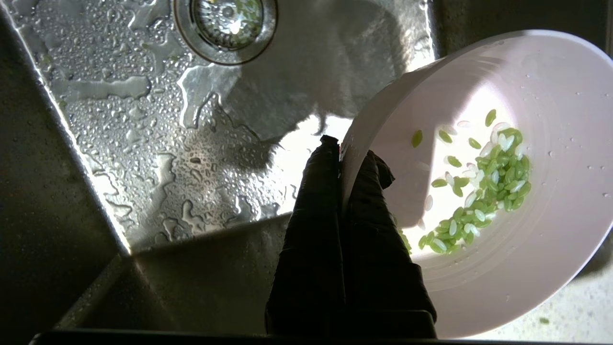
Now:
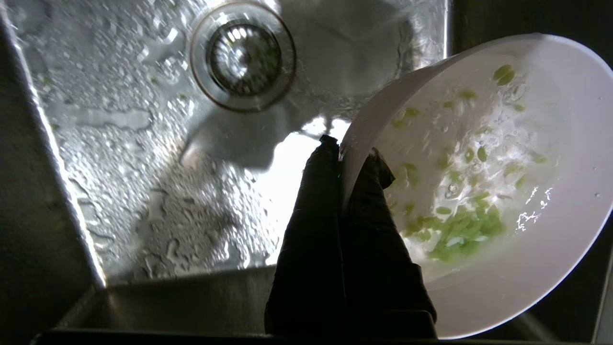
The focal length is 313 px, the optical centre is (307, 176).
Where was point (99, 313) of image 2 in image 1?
[127, 279]
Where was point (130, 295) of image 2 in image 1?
[154, 259]
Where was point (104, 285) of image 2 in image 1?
[129, 253]
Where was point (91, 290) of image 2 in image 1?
[117, 258]
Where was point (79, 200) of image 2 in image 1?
[94, 172]
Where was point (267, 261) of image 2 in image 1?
[278, 212]
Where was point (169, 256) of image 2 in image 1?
[184, 218]
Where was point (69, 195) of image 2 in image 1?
[85, 168]
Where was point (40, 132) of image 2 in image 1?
[50, 110]
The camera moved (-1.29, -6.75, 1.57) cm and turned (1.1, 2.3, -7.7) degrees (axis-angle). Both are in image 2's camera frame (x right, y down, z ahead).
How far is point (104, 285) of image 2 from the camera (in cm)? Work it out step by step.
In image 1: (129, 253)
Lens distortion: small
Corrected for the turn = (129, 253) rotated by (-1.1, -2.3, 7.7) degrees = (102, 235)
Disparity in y = 235 - 285 = -50 px
Pixels from centre = 235 - 176 = 59 px
Depth = (focal length * move down - pixels from centre * move ahead) / disparity = (313 * (-6.75) - 59 * 1.57) / (-50) = (-2112.75 - 92.63) / (-50) = -2205.38 / (-50) = 44.1 cm
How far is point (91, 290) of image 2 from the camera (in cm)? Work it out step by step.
In image 1: (117, 258)
Lens distortion: small
Corrected for the turn = (117, 258) rotated by (-1.1, -2.3, 7.7) degrees = (88, 239)
Disparity in y = 239 - 290 = -51 px
Pixels from centre = 239 - 176 = 63 px
Depth = (focal length * move down - pixels from centre * move ahead) / disparity = (313 * (-6.75) - 63 * 1.57) / (-51) = (-2112.75 - 98.91) / (-51) = -2211.66 / (-51) = 43.4 cm
